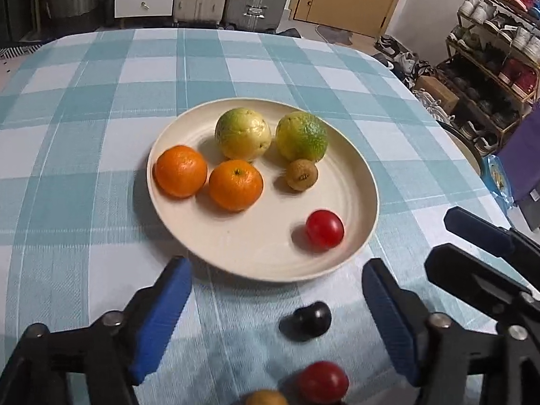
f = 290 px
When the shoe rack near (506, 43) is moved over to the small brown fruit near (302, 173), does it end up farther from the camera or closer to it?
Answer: closer
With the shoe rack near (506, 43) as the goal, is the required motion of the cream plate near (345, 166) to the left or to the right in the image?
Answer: right
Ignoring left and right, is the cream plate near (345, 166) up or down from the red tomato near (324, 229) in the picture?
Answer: up
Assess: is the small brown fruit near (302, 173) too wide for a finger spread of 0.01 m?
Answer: yes
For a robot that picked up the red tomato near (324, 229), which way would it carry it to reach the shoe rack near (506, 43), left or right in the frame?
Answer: right
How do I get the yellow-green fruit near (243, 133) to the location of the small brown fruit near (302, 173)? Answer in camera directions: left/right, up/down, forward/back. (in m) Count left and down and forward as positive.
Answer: -0.048, +0.032, +0.011
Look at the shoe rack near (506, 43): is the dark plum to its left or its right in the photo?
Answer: left
